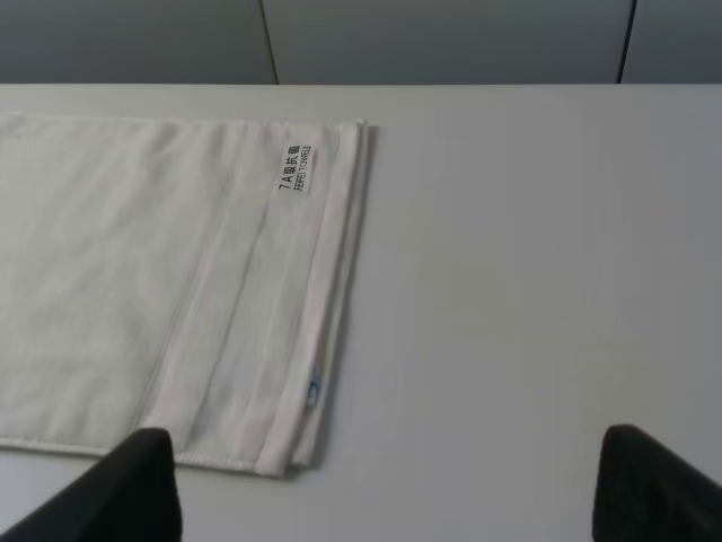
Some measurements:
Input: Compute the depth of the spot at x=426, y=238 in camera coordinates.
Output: It's about 51 cm away.
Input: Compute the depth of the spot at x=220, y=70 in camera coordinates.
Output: It's about 80 cm away.
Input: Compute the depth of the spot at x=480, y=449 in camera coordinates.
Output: It's about 40 cm away.
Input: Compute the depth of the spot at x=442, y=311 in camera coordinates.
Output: It's about 47 cm away.
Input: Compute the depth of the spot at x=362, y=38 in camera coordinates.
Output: It's about 75 cm away.
